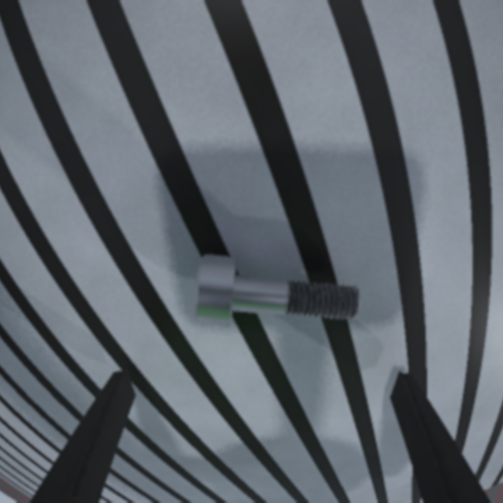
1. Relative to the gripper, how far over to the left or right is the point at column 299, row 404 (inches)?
For the point at column 299, row 404: 0.5 inches to the right.
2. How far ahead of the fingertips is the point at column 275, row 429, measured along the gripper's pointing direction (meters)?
About 0.008 meters along the axis.
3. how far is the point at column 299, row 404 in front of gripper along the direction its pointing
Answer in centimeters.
About 0.6 centimeters, forward only.
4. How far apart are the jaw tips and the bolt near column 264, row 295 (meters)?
0.039 meters from the fingertips.
